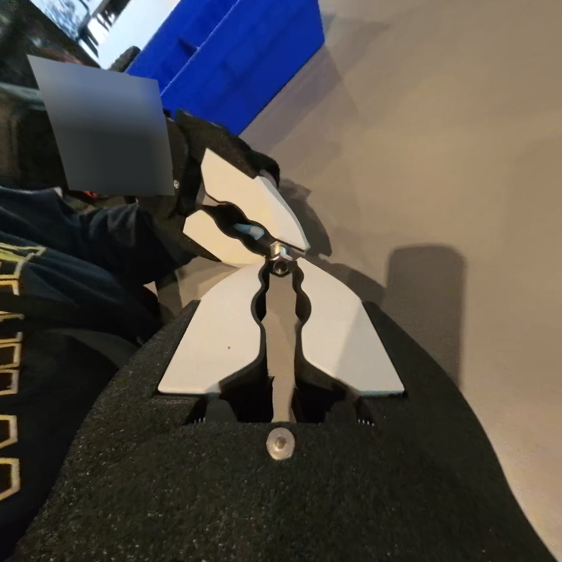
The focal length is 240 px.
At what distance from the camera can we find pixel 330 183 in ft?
0.792

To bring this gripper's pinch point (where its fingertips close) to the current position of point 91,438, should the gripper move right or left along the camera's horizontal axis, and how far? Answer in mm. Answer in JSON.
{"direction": "left", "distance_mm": 42}

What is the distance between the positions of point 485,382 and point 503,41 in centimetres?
28.1

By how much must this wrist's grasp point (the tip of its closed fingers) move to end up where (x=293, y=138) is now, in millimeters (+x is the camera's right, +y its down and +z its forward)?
(15, -166, 149)

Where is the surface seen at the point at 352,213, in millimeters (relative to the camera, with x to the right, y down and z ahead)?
(66, -63, 218)

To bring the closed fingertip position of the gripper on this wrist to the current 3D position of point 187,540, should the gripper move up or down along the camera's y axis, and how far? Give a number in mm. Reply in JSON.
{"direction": "down", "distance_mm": 51}

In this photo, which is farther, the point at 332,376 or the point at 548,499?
the point at 548,499

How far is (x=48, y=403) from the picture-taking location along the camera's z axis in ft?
0.495

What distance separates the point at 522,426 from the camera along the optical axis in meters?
0.126

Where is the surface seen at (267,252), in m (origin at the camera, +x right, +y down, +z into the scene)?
(-0.010, -0.020, 0.167)

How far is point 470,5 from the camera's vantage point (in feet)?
0.751

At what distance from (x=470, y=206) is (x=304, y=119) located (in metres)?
0.217

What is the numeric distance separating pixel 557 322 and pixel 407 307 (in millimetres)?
75

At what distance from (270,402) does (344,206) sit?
0.619 ft

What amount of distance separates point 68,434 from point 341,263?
0.744 feet

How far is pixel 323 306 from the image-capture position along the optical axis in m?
0.091

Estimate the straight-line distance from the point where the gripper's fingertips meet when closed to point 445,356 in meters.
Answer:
0.122

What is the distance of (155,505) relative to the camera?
0.041 m

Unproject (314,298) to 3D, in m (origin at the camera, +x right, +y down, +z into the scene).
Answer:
(0.013, 0.007, 0.094)

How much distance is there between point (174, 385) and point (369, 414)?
2.01 inches

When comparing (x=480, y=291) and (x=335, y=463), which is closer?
(x=335, y=463)

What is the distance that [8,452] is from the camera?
0.418ft

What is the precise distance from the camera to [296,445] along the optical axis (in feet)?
0.158

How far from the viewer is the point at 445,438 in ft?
0.172

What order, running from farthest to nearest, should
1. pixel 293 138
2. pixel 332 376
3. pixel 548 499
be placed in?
pixel 293 138, pixel 548 499, pixel 332 376

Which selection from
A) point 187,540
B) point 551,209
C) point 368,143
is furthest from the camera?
point 368,143

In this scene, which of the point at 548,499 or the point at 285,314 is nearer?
the point at 548,499
